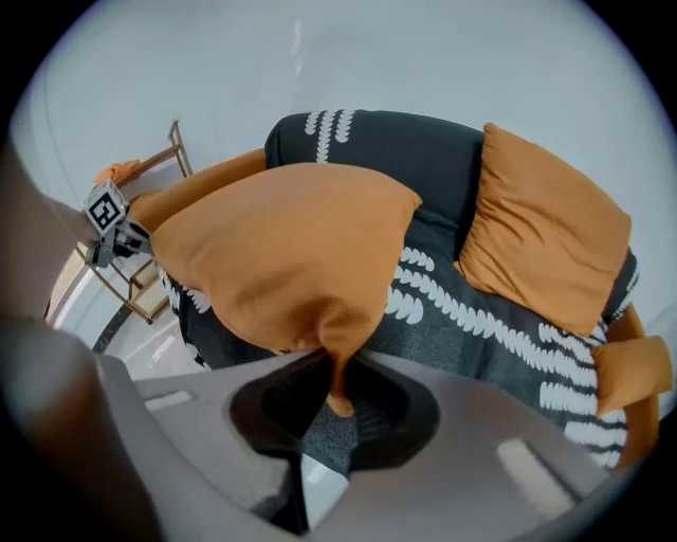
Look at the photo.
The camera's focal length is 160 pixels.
<question>Compare the spot at [432, 314] with the spot at [326, 159]: which one is closer to the camera?
A: the spot at [326, 159]
B: the spot at [432, 314]</question>
<answer>B</answer>
<question>In this picture, how far from the camera is the spot at [483, 293]?
A: 46.8cm
B: 25.3cm</question>
<answer>B</answer>
<question>how much behind the spot at [472, 306] is the spot at [467, 172]
A: 2.4cm
B: 6.6cm
C: 3.3cm
D: 4.7cm</question>
<answer>B</answer>
<question>Which is closer: the spot at [482, 312], the spot at [223, 144]?
A: the spot at [223, 144]
B: the spot at [482, 312]</question>
<answer>B</answer>
